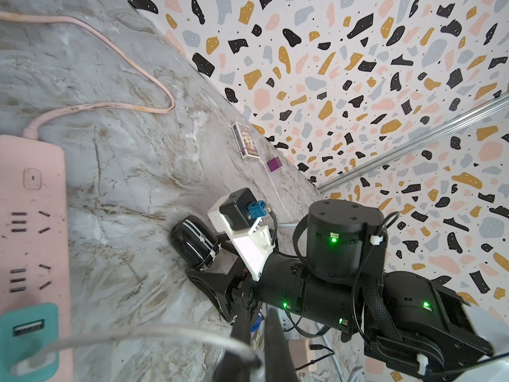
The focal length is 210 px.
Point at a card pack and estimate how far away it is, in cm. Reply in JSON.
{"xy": [246, 142], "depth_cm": 52.0}
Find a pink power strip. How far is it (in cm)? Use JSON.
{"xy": [26, 231], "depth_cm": 16.6}
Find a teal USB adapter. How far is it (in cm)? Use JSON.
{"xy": [24, 338], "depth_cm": 14.0}
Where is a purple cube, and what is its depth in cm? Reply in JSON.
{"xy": [274, 163], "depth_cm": 60.7}
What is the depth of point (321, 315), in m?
0.210
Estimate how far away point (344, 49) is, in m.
0.526
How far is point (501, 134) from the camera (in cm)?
65.5
